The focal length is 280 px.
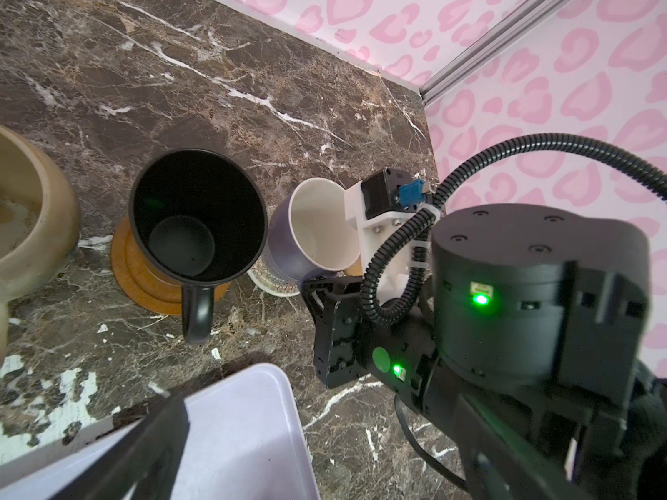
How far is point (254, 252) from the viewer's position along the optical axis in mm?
201

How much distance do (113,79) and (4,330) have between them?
228mm

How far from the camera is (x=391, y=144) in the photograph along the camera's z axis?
0.517 m

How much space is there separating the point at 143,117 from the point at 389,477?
490 mm

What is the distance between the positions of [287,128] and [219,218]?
0.184 meters

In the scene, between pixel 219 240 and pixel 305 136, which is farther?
pixel 305 136

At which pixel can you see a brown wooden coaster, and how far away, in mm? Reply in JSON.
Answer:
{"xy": [136, 273], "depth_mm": 235}

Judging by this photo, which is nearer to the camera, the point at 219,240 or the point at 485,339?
the point at 485,339

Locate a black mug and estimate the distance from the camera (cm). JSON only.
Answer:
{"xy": [196, 225], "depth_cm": 26.5}

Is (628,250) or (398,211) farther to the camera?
(398,211)

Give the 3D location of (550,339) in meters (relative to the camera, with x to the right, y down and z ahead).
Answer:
(0.079, 0.030, 0.106)

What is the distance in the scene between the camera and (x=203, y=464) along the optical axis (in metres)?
0.243

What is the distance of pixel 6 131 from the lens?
141 mm

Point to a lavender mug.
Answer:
(300, 242)

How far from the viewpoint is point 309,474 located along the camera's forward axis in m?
0.291

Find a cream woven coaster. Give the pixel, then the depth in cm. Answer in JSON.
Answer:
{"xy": [270, 281], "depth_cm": 31.2}

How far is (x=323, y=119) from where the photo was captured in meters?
0.425

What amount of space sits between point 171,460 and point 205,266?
202 mm

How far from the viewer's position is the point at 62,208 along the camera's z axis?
6.21 inches

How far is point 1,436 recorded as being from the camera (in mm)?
177

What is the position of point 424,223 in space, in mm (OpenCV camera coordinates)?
(56, -15, 178)
